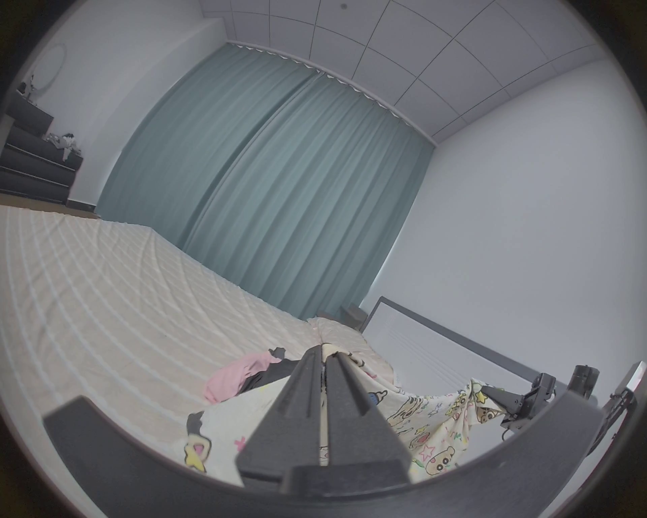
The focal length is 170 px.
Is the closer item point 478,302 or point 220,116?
point 478,302

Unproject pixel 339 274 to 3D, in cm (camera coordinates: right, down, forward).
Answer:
(16.6, 14.8, 168.3)

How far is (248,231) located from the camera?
1.452 m

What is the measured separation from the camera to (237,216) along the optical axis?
1.422 metres

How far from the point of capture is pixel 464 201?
3.368 ft

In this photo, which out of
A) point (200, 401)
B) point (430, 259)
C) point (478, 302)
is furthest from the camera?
point (430, 259)

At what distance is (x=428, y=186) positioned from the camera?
5.224 ft

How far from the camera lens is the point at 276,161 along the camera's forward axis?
1459 mm

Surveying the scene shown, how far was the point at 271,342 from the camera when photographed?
2.427ft

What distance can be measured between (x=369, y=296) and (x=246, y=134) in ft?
6.512

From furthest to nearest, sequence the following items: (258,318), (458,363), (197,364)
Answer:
(258,318) → (458,363) → (197,364)

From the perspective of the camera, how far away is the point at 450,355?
2.058 feet

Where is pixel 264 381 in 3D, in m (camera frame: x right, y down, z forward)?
(-0.148, 0.316, 0.378)

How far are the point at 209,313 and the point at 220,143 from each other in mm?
1580

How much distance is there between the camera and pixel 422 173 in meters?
1.766

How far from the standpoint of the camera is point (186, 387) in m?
0.296

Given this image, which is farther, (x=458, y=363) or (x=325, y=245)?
(x=325, y=245)

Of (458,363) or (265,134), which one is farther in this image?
(265,134)

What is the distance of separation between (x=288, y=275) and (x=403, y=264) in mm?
1000

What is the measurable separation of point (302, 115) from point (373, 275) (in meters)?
1.810

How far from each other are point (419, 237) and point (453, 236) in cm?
38.1

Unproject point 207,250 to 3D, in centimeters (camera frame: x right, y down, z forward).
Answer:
(-102.4, -7.1, 138.2)

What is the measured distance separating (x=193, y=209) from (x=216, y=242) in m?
0.390
